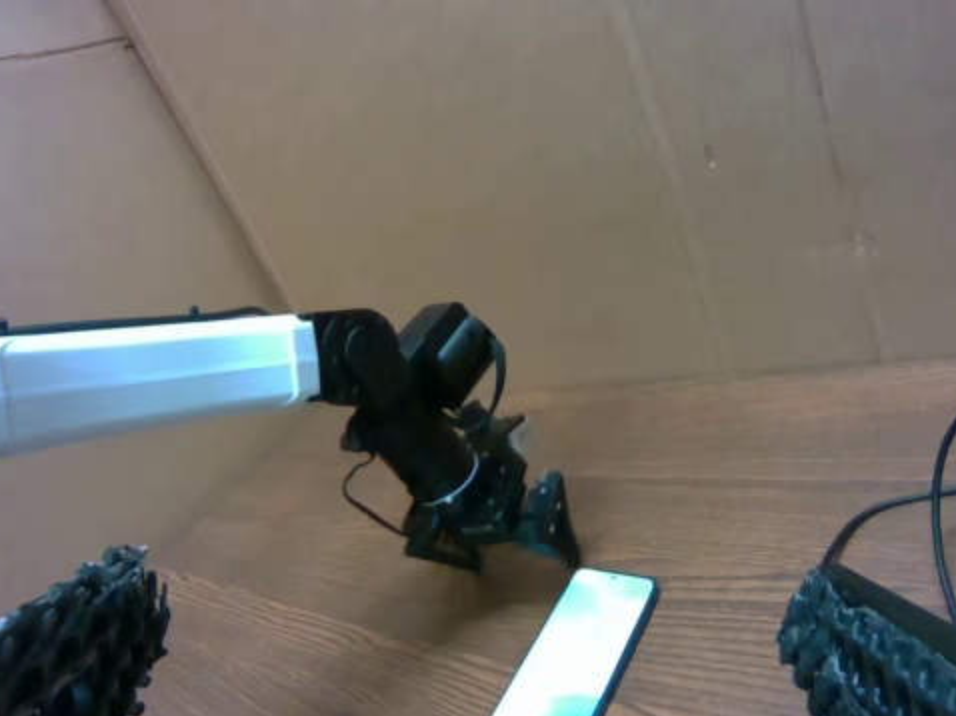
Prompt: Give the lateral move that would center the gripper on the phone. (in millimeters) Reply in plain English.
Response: For the phone: 53 mm to the right.

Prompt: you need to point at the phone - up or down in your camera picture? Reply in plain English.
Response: The gripper should go down.

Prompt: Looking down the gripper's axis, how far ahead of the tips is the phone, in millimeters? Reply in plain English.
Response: 249 mm ahead.

